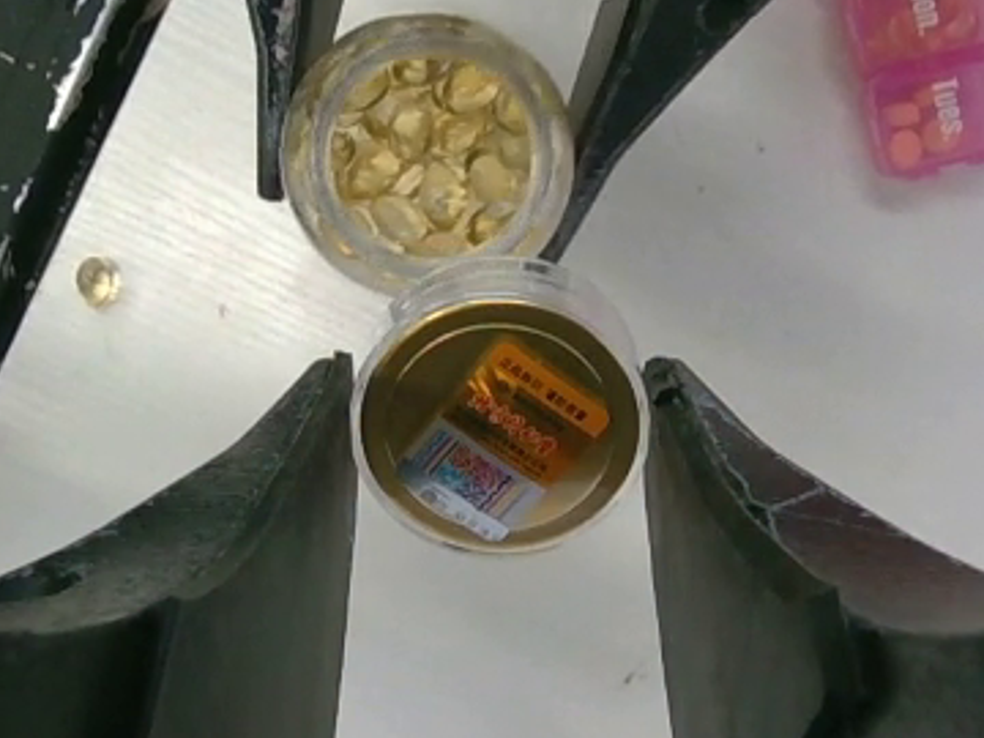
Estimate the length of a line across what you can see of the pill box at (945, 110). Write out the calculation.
Physical span ≈ 2.8 cm
Edge pixels: (937, 64), (956, 166)
Apparent span = sqrt((956 - 937)^2 + (166 - 64)^2) = 104 px
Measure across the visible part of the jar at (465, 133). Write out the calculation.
Physical span ≈ 5.2 cm
Edge pixels: (286, 182), (563, 107)
Apparent span = sqrt((563 - 286)^2 + (182 - 107)^2) = 287 px
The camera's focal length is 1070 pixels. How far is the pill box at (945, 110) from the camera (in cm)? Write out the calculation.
Distance from the camera = focal length * physical span / apparent span = 1070 * 2.8 / 104 = 28.8 cm
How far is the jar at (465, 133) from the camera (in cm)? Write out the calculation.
Distance from the camera = focal length * physical span / apparent span = 1070 * 5.2 / 287 = 19.4 cm
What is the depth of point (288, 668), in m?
0.096
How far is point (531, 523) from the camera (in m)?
0.143
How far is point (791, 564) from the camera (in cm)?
7.9
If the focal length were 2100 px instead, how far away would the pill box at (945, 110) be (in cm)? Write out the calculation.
Distance from the camera = focal length * physical span / apparent span = 2100 * 2.8 / 104 = 56.5 cm
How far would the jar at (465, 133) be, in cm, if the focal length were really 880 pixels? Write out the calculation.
Distance from the camera = focal length * physical span / apparent span = 880 * 5.2 / 287 = 15.9 cm
